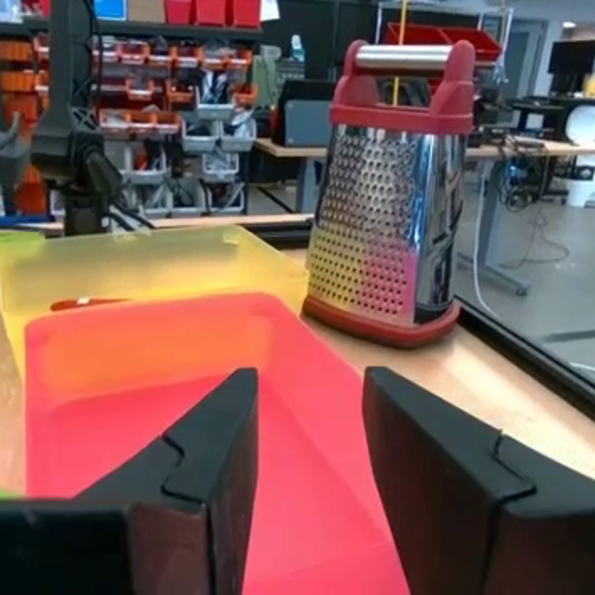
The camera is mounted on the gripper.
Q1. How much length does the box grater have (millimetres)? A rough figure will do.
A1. Around 257mm long.

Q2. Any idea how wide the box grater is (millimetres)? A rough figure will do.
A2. I'd say 126mm.

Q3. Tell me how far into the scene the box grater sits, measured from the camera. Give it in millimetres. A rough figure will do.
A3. Roughly 480mm from the viewpoint.

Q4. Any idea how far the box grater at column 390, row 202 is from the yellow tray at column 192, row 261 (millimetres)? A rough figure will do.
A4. About 257mm, straight-line.

